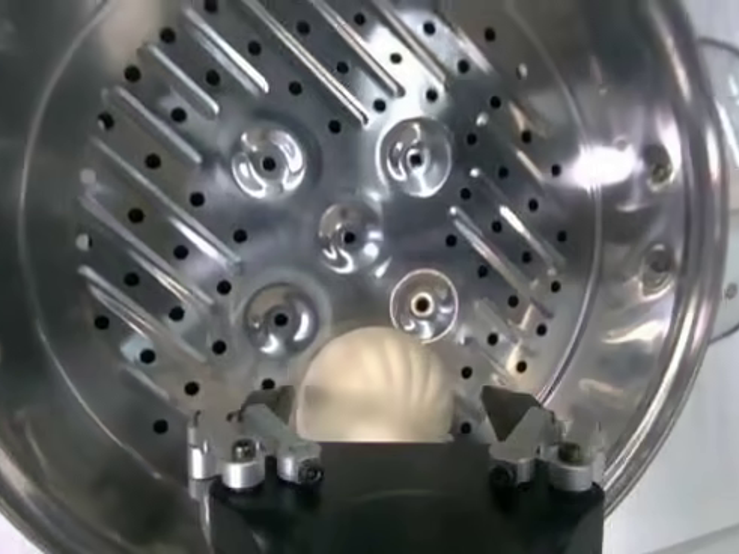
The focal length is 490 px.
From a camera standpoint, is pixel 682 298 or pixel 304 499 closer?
pixel 304 499

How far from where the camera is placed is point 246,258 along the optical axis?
0.244 metres

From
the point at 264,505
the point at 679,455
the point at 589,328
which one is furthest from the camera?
the point at 679,455

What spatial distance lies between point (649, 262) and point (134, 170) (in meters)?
0.252

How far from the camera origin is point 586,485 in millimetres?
143

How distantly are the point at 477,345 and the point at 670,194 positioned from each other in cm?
12.5

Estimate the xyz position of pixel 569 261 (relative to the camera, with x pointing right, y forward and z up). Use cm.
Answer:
(11.2, 27.6, 0.9)

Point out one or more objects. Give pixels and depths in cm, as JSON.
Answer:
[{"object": "bun", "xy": [377, 387], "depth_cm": 22.4}]

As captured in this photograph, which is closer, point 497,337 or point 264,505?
point 264,505

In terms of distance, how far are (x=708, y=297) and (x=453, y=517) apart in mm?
195

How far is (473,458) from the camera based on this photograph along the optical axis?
159 mm

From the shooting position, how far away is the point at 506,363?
0.896 ft

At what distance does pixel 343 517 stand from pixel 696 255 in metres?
0.220

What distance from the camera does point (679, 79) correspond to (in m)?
0.239

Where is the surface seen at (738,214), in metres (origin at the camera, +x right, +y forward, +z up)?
(0.369, 0.492, 0.063)

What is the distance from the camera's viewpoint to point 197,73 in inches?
9.17

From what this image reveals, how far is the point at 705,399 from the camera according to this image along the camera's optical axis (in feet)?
1.657

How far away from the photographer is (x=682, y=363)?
9.56 inches
